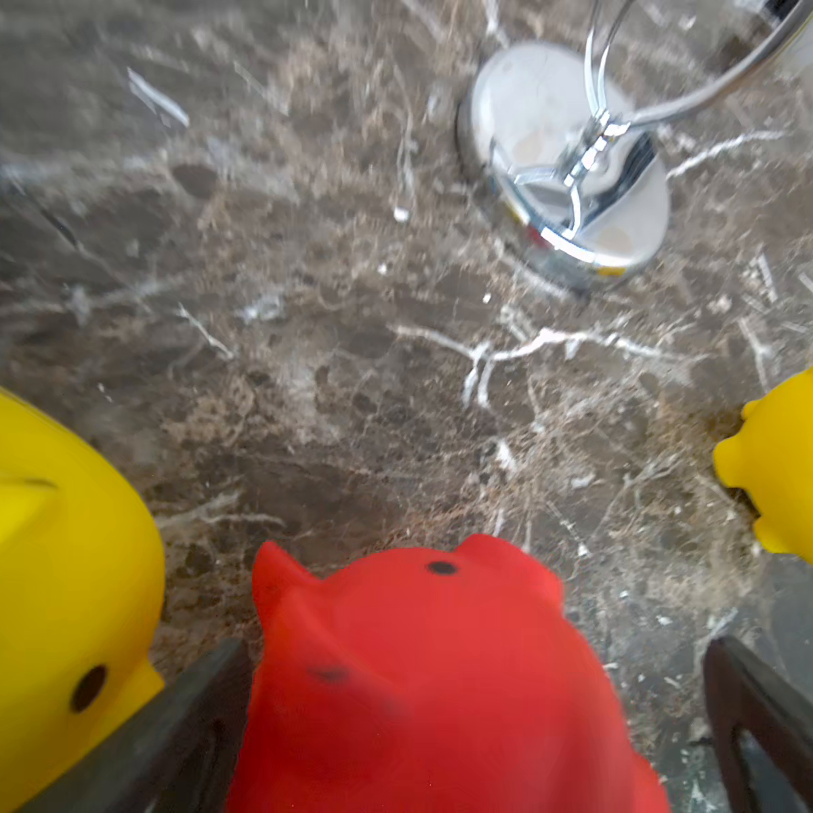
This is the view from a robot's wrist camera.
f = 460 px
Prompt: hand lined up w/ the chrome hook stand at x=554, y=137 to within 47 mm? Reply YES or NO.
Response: NO.

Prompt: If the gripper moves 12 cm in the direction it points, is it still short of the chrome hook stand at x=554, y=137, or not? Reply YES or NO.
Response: YES.

